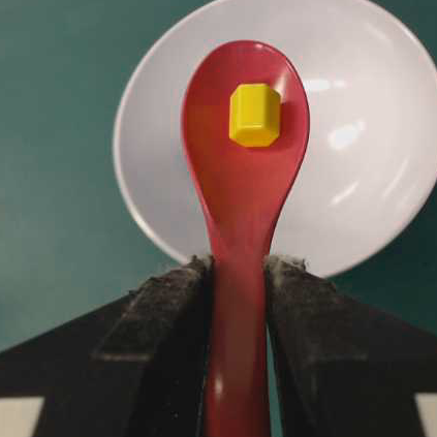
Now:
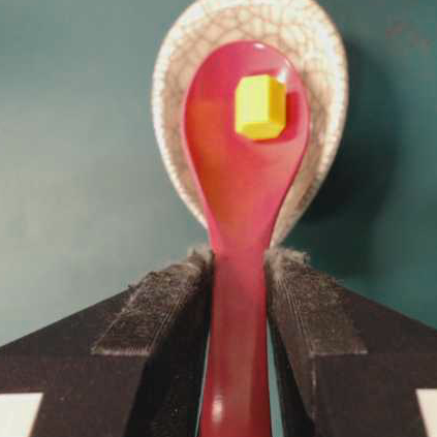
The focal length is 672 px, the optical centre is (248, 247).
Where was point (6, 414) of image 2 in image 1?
on the gripper
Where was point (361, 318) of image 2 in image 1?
on the gripper
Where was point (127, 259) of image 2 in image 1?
out of view
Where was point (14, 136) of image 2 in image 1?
out of view
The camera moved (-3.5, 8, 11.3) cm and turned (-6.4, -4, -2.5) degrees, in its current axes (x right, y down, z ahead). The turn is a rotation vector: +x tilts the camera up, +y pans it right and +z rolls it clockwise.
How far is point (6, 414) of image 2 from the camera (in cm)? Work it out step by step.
Match in image 1: it moves with the camera, so can't triangulate
Depth by eye ~ 7.7 cm
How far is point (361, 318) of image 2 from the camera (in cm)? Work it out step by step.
Match in image 1: it moves with the camera, so can't triangulate
Depth by eye ~ 10.6 cm
